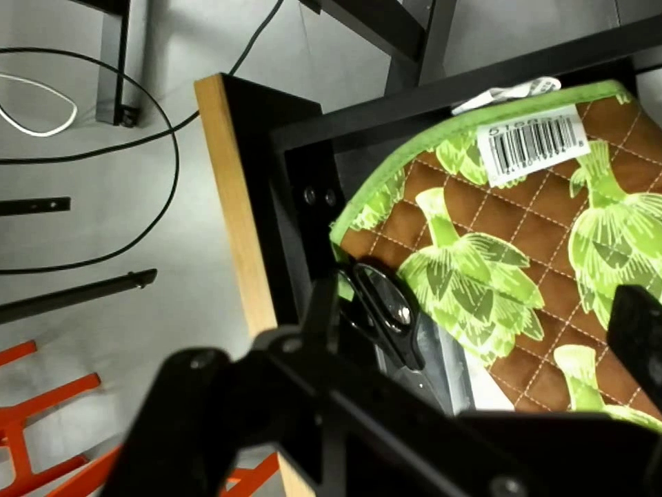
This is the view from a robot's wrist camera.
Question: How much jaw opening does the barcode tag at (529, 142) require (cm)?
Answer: I'd estimate 2.6 cm.

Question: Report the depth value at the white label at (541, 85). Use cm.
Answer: The white label at (541, 85) sits about 24.0 cm away.

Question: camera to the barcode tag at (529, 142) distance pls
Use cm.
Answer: The depth is 24.2 cm.

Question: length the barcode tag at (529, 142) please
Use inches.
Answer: Maybe 1.9 in.

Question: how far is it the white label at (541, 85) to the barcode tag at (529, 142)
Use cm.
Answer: Somewhere around 2.7 cm.

